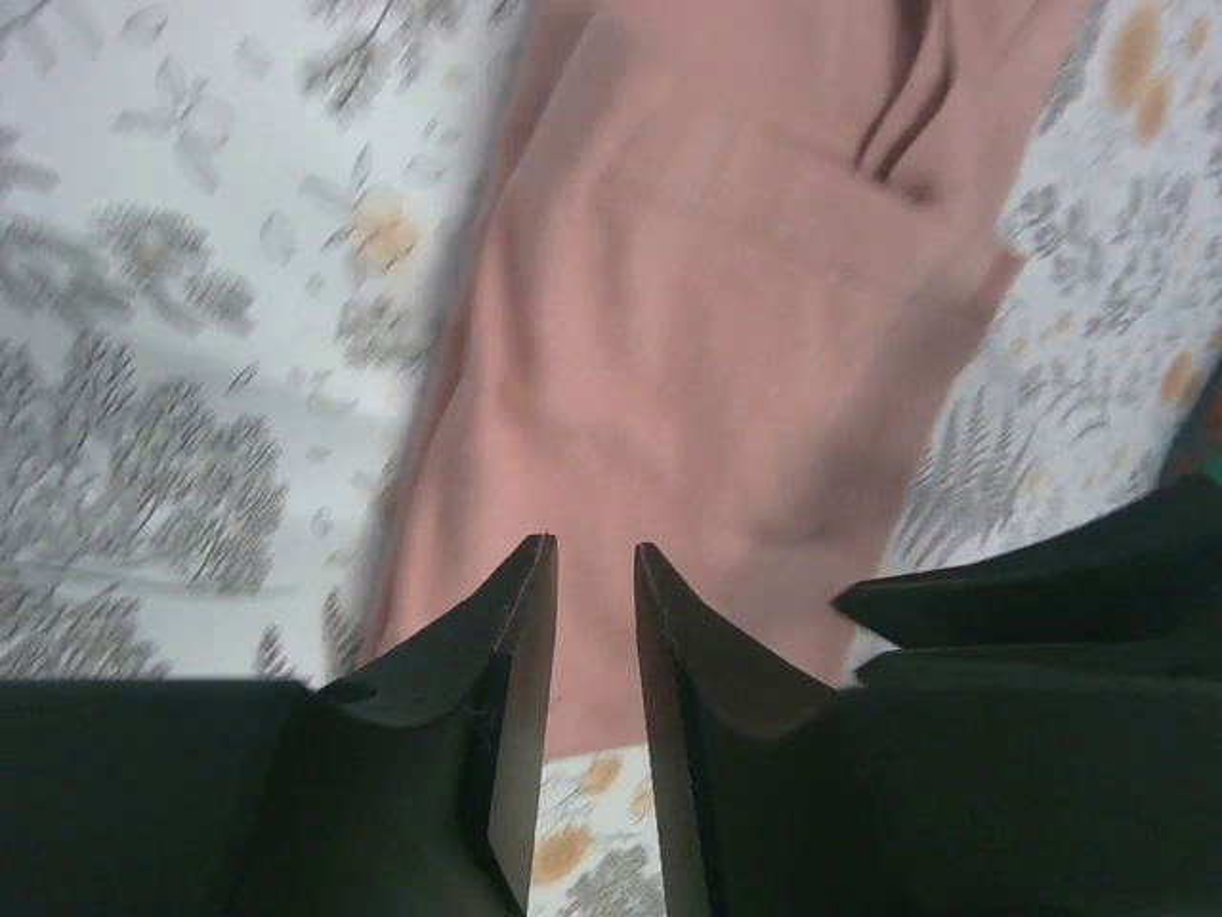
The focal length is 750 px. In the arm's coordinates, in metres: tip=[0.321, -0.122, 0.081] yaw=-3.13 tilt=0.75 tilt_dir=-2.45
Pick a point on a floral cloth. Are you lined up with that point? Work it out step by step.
Floral cloth: pixel (235, 205)
Going straight down, the gripper lands at: (443, 447)
Offset right in the image ≈ -0.039 m
Offset up in the image ≈ 0.063 m
Image right, in the arm's axes = (cos(yaw), sin(yaw)) = (cos(-3.13), sin(-3.13)) = (-1.000, -0.012)
Image up, in the arm's axes = (-sin(yaw), cos(yaw)) = (0.012, -1.000)
Move = offset right × image right + offset up × image up = -0.039 × (-1.000, -0.012) + 0.063 × (0.012, -1.000) = (0.040, -0.063) m
Goal = tip + move = (0.321, -0.122) + (0.040, -0.063) = (0.361, -0.185) m
Distance to move = √(0.040² + (-0.063)²) = 0.075 m
Lined up (within 0.02 m)? 0.075 ≥ 0.02, so no
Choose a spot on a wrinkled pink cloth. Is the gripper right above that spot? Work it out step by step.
Wrinkled pink cloth: pixel (739, 277)
Going straight down, the gripper lands at: (443, 447)
Offset right in the image ≈ 0.096 m
Offset up in the image ≈ 0.036 m
Image right, in the arm's axes = (cos(yaw), sin(yaw)) = (cos(-3.13), sin(-3.13)) = (-1.000, -0.012)
Image up, in the arm's axes = (-sin(yaw), cos(yaw)) = (0.012, -1.000)
Move = offset right × image right + offset up × image up = 0.096 × (-1.000, -0.012) + 0.036 × (0.012, -1.000) = (-0.096, -0.037) m
Goal = tip + move = (0.321, -0.122) + (-0.096, -0.037) = (0.225, -0.159) m
Distance to move = √((-0.096)² + (-0.037)²) = 0.103 m
Lined up (within 0.02 m)? 0.103 ≥ 0.02, so no
